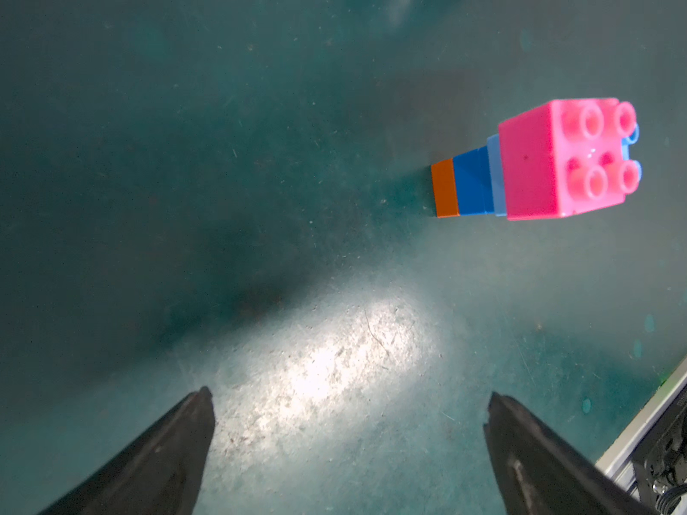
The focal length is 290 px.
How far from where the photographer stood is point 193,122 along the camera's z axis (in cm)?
12.9

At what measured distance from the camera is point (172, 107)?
0.412ft

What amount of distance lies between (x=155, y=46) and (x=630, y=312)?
397 mm

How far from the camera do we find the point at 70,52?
0.370 ft

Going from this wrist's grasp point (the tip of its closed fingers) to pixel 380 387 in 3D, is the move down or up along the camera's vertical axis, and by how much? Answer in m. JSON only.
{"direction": "down", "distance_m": 0.023}

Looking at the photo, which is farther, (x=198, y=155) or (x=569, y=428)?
(x=569, y=428)

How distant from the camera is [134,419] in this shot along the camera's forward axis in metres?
0.13

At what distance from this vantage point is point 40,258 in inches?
4.46

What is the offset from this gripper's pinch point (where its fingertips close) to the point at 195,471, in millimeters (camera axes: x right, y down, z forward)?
(-46, 10, -10)

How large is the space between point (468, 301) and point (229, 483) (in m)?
0.16

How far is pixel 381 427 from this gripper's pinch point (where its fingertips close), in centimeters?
8.9

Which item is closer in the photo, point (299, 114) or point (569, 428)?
point (299, 114)

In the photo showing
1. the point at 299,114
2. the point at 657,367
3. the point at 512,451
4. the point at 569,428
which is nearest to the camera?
the point at 512,451

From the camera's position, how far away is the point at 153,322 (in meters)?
0.13

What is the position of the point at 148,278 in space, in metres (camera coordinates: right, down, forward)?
(-0.083, 0.008, 0.126)

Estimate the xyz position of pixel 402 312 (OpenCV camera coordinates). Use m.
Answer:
(0.036, 0.030, 0.172)

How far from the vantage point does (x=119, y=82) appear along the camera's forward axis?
11.9 centimetres

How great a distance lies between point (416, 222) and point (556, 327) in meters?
0.15

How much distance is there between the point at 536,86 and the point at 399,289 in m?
0.17

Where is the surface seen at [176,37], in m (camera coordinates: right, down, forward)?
(-0.072, -0.089, 0.124)

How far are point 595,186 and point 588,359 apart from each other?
233 mm

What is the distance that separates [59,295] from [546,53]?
1.037 feet

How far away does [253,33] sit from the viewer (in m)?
0.14

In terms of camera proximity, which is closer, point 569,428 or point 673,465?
point 569,428

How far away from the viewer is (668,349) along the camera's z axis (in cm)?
29.2

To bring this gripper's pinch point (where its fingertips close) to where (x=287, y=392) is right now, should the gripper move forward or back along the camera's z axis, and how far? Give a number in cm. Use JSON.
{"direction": "forward", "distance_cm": 5.4}

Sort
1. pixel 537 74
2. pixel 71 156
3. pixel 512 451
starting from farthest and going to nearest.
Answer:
pixel 537 74 → pixel 71 156 → pixel 512 451
